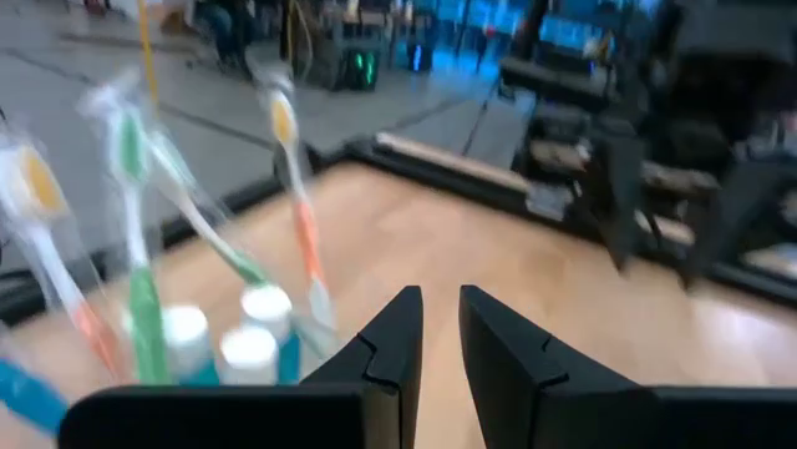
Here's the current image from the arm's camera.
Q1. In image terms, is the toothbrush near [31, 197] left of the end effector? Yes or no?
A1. yes

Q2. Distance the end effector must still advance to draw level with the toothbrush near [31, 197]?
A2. About 4.8 cm, forward only.

